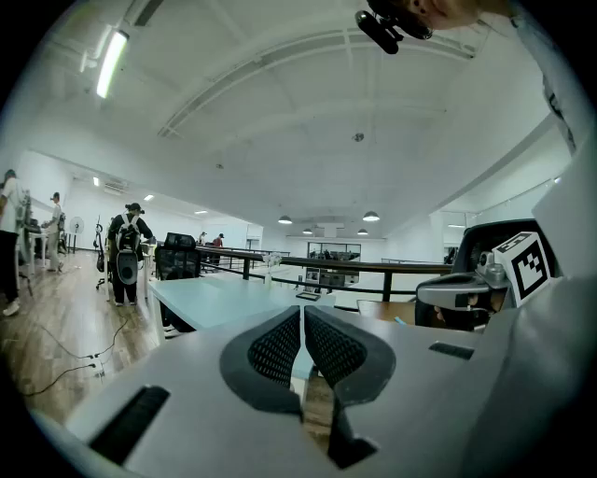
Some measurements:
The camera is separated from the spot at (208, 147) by 2.58 meters.
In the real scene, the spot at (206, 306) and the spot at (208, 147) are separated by 3.56 meters, point to point.
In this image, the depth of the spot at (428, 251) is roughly 2.89 meters.
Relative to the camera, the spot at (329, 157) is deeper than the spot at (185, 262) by 1.77 meters.
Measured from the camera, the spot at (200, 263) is 1.37 meters away.
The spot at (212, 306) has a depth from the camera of 0.62 meters.
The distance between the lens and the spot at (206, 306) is 0.60 meters.
